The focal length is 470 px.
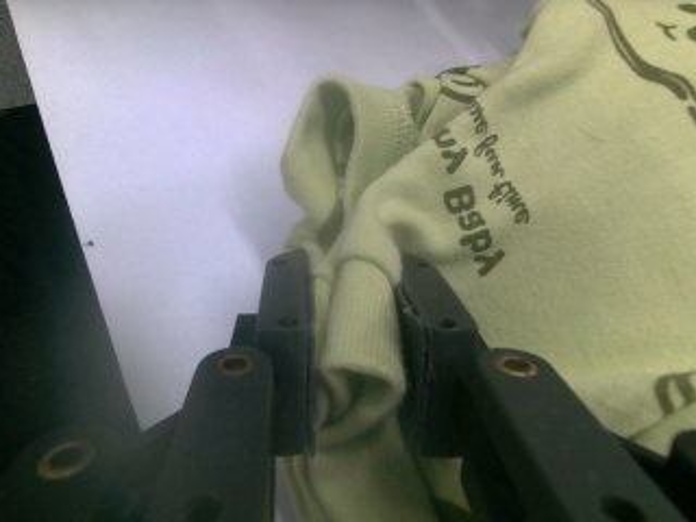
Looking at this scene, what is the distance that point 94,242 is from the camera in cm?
12.3

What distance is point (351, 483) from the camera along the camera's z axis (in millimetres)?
85

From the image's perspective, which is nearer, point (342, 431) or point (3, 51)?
point (342, 431)

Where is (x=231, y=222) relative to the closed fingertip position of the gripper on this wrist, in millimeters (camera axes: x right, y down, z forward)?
(-32, -17, 20)

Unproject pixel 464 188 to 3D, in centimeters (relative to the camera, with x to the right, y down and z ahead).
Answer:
(2.7, -1.7, 11.4)

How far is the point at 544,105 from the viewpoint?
0.444ft

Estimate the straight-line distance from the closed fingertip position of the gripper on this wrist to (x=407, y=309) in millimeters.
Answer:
31

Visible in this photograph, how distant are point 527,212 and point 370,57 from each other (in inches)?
3.26

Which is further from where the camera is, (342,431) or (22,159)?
(22,159)

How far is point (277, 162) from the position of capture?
144 mm

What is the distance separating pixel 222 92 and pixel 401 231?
86mm

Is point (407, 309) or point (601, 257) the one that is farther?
point (601, 257)

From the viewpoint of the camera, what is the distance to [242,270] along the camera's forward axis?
0.13 metres

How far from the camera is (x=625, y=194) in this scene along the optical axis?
126 mm

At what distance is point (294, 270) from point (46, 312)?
0.537 ft

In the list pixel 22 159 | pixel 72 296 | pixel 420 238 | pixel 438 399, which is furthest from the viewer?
pixel 22 159

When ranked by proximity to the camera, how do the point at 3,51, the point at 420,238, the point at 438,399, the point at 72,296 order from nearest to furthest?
the point at 438,399 < the point at 420,238 < the point at 72,296 < the point at 3,51

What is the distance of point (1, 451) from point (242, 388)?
162 mm

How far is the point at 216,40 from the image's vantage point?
0.16 metres

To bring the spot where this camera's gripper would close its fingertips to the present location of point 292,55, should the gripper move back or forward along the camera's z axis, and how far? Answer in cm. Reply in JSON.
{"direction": "forward", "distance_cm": 5.1}

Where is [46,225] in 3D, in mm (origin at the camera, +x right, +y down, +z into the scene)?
(-153, -18, 225)

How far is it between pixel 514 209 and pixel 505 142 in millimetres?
20

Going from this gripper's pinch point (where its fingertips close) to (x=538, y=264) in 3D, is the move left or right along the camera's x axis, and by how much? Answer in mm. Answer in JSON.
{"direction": "right", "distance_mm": 45}

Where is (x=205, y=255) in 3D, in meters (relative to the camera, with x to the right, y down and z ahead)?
(-0.039, -0.001, 0.128)

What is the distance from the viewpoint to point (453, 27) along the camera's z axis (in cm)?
18.3

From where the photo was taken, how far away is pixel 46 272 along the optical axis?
0.687 ft
